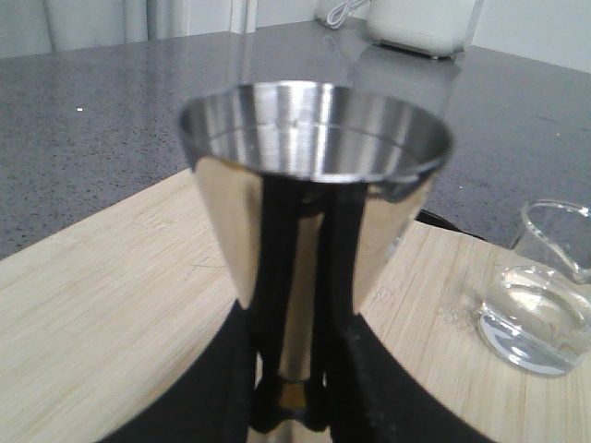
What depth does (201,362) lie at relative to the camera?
2.99 inches

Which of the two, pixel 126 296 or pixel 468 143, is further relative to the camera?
pixel 468 143

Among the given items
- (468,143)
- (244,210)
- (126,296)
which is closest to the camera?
(244,210)

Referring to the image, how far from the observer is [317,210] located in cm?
6.3

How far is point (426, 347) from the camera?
0.647 ft

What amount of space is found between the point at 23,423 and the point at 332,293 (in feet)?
0.408

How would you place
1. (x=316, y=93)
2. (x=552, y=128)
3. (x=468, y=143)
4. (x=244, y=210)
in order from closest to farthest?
(x=244, y=210), (x=316, y=93), (x=468, y=143), (x=552, y=128)

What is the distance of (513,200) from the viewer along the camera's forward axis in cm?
39.2

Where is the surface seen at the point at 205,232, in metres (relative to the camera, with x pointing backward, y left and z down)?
(-0.244, 0.049, 0.016)

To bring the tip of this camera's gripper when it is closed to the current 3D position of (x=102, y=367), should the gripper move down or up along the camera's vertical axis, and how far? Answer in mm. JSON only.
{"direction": "down", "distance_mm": 26}

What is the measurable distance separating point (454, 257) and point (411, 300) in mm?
55

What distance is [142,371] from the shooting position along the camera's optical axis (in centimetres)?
16.5

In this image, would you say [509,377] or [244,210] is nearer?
[244,210]

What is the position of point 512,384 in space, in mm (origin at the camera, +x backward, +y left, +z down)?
(-188, -88, 74)

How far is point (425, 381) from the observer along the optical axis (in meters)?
0.181

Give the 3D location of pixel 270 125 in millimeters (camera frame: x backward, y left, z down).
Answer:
(-110, 6, -19)

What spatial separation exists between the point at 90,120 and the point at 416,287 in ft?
1.014

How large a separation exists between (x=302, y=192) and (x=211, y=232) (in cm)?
19.1

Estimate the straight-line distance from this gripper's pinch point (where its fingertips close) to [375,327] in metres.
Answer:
0.095

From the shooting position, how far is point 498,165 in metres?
0.459

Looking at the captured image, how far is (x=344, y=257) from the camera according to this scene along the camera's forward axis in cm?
7.0

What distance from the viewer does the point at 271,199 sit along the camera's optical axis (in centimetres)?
6.3

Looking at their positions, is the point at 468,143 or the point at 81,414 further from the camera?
the point at 468,143

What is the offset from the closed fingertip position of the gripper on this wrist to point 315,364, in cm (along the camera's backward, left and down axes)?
(3.2, -0.4, -0.3)

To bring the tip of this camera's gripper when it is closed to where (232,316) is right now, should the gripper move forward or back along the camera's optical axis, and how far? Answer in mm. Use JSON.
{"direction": "back", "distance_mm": 23}

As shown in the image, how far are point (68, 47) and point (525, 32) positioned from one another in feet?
3.390

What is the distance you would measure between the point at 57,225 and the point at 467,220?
0.915ft
